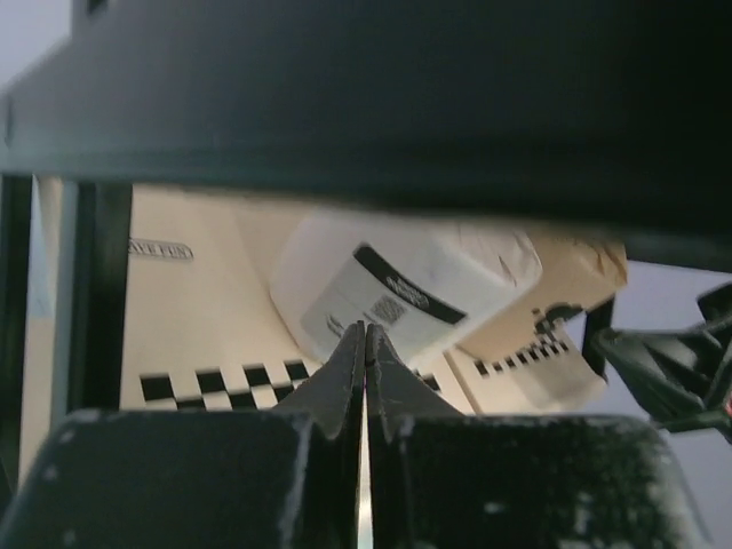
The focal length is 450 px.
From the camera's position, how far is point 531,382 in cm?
37.4

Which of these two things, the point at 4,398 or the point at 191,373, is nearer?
the point at 191,373

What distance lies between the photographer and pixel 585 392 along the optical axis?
428mm

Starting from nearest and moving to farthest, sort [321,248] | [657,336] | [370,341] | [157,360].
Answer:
1. [370,341]
2. [157,360]
3. [321,248]
4. [657,336]

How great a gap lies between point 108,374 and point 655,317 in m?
0.789

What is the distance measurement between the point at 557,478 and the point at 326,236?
0.638 ft

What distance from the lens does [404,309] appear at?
21.1 centimetres

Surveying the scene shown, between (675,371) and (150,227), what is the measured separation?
37.3cm

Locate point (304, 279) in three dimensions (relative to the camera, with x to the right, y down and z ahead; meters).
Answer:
(-0.034, 0.001, 0.233)

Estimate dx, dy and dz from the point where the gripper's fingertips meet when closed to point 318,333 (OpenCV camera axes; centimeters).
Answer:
(-2.5, 1.1, 8.4)

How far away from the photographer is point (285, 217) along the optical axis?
30.9 centimetres

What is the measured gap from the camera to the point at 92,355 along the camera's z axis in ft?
0.404

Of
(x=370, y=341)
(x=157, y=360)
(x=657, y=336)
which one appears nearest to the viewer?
(x=370, y=341)

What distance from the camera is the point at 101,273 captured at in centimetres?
12.2

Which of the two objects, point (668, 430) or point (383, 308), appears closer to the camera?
point (383, 308)

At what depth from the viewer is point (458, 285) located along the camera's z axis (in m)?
0.198

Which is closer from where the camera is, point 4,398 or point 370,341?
point 370,341

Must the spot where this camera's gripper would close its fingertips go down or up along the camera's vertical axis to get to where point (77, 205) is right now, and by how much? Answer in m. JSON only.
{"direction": "up", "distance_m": 0.037}

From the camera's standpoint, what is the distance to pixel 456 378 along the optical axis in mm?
314

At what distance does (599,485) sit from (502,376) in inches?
13.28

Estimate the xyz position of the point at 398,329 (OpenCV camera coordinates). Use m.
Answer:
(0.014, 0.025, 0.219)

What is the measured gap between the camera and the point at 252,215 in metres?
0.289

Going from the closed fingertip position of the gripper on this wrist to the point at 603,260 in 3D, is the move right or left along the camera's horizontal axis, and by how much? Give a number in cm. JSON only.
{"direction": "right", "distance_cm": 16.7}

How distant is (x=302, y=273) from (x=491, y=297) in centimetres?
9.6

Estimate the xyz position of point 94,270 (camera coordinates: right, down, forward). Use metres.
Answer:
(-0.075, -0.002, 0.121)

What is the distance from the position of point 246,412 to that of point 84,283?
109mm

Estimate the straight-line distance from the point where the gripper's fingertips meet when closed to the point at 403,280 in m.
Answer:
0.058
